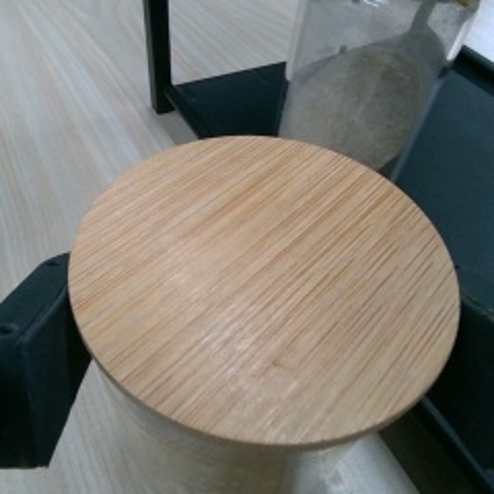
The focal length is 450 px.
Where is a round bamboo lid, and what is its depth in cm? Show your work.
Position in the image: (264, 287)
Endpoints: (77, 237), (452, 344)
Size in pixels = √((452 − 77)² + (344 − 237)²) = 390 px
Actual size ≈ 6.3 cm
Depth = focal length × actual size / size in pixels = 450 × 6.3 / 390 = 7.3 cm
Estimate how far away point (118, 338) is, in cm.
6.6
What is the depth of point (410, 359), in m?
0.066
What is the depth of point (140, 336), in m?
0.067
